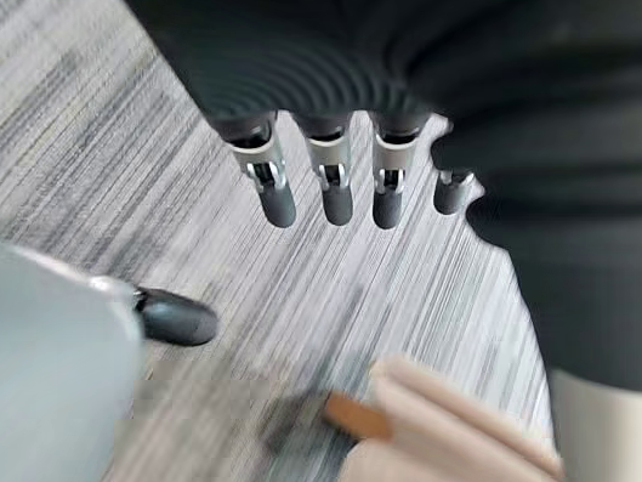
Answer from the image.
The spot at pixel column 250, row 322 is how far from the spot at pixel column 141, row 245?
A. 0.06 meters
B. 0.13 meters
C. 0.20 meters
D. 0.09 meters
C

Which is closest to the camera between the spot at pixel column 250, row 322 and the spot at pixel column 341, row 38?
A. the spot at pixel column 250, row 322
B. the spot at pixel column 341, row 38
B

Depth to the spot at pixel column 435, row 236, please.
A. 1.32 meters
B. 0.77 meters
B

